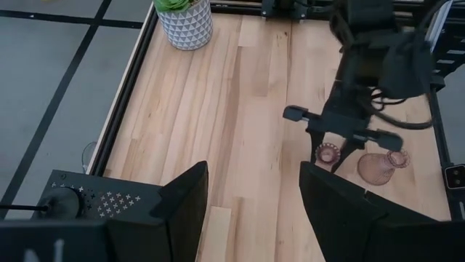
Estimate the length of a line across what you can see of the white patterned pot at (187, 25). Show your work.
Real size ≈ 11.6 cm
Opposite edges: (167, 33), (211, 20)
Size in the image = √((211 − 167)² + (33 − 20)²) = 46 px
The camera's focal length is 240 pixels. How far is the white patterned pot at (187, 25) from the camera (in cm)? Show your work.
Depth = focal length × real size ÷ size in the image = 240 × 11.6 ÷ 46 = 60.5 cm
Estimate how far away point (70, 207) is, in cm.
34.9
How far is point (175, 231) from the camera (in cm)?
6.4
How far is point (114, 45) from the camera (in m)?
1.78
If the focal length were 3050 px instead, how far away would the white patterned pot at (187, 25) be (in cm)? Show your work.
Depth = focal length × real size ÷ size in the image = 3050 × 11.6 ÷ 46 = 769.1 cm
